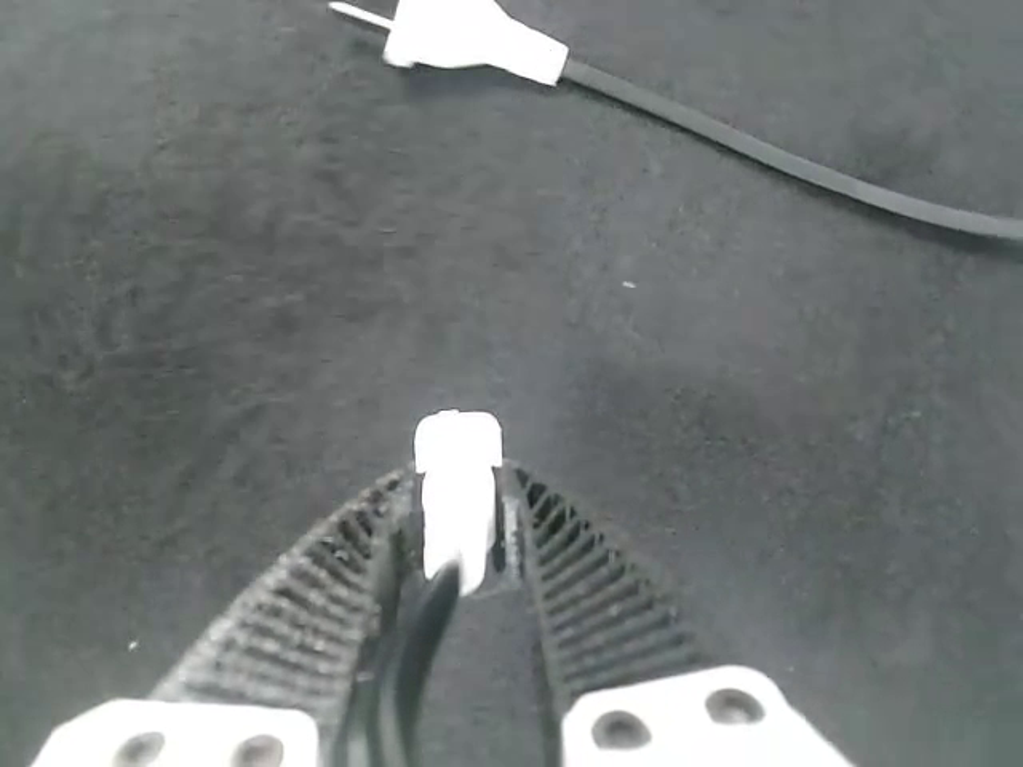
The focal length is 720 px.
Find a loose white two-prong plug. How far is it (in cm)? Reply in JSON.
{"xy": [473, 34], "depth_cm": 17.1}
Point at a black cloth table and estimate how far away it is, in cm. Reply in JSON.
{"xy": [192, 290], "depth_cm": 17.3}
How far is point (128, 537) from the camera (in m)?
0.17
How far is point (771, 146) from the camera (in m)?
0.18
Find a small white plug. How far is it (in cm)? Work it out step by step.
Position in the image: (459, 464)
Edges: (422, 502), (494, 502)
Size in the image = 494 − 422 = 72 px
True size ≈ 1.2 cm
Depth = focal length × true size / size in the image = 720 × 1.2 / 72 = 12.0 cm
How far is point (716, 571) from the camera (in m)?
0.18
